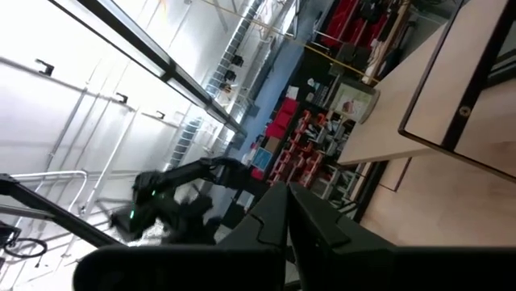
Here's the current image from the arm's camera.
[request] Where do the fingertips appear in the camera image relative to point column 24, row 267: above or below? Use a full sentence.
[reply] The fingertips appear above point column 24, row 267 in the camera image.
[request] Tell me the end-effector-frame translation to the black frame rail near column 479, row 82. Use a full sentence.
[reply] The TCP reaches the black frame rail near column 479, row 82 after a tool-frame translation of 17.3 centimeters to the right, 3.2 centimeters up and 12.6 centimeters forward.
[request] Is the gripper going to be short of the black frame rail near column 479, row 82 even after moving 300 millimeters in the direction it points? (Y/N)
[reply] N
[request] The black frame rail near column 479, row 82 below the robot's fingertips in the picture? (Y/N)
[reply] N.
